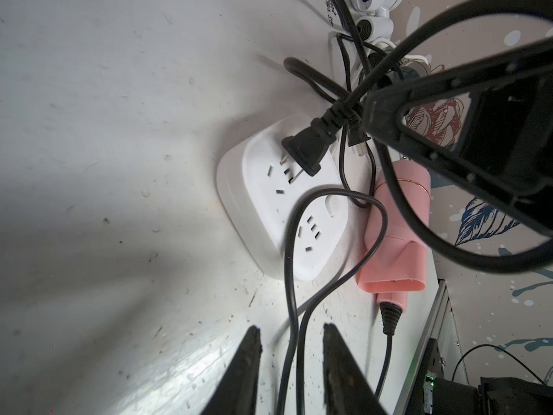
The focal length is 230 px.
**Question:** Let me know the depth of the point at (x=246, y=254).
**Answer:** The camera is 15.6 cm from the point at (x=246, y=254).

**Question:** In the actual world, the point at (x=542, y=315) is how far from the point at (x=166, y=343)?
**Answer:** It's about 69.5 cm.

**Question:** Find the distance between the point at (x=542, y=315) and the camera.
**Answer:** About 44.4 cm from the camera.

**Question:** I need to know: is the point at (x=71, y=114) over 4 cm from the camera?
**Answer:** Yes.

